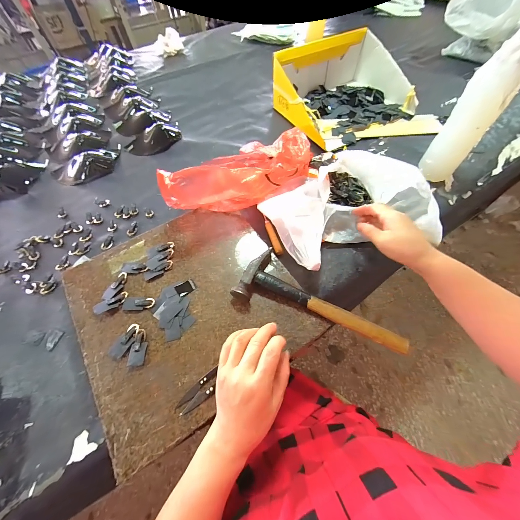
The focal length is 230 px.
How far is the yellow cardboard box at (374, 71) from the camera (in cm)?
54.8
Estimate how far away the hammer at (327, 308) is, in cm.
31.6
